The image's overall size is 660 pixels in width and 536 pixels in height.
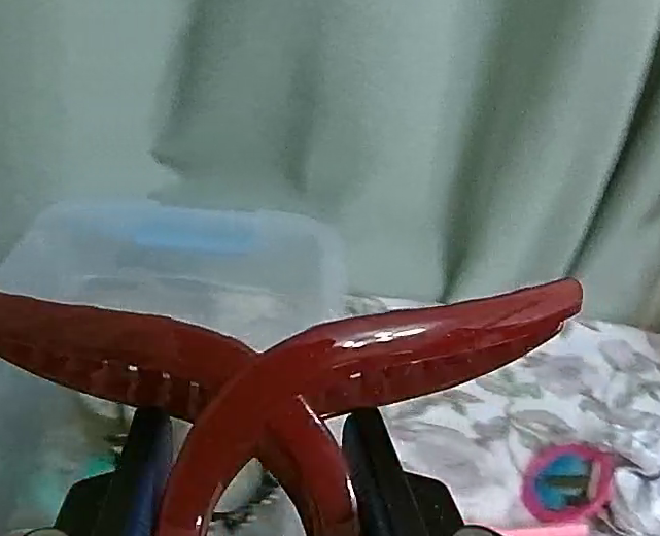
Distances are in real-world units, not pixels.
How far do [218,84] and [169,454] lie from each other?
1.333ft

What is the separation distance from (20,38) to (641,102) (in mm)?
474

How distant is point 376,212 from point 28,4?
32.6 cm

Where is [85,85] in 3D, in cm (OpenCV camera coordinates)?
(-17.2, -13.1, 41.4)

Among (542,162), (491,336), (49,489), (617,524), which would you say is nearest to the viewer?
(491,336)

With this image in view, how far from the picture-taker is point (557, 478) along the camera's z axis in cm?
43.7

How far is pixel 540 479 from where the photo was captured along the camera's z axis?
44.6 cm

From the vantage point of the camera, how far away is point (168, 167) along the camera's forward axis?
521 mm

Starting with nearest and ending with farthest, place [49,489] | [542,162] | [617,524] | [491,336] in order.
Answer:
[491,336]
[49,489]
[617,524]
[542,162]

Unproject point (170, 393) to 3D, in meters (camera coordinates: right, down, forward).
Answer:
(-0.026, 0.021, 0.101)

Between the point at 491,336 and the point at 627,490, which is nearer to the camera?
the point at 491,336

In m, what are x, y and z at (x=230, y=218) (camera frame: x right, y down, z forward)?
(-0.066, -0.033, 0.415)

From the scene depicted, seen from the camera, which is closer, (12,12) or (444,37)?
(12,12)

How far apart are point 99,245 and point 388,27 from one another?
25.9 cm

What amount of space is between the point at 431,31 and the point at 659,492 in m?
0.380

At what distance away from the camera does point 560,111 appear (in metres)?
0.458

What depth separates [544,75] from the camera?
0.442 meters

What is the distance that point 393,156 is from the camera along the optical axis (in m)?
0.511

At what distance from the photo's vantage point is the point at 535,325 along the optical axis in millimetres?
113

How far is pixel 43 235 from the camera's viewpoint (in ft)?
1.260

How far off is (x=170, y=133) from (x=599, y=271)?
16.56 inches

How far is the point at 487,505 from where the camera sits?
0.433 metres
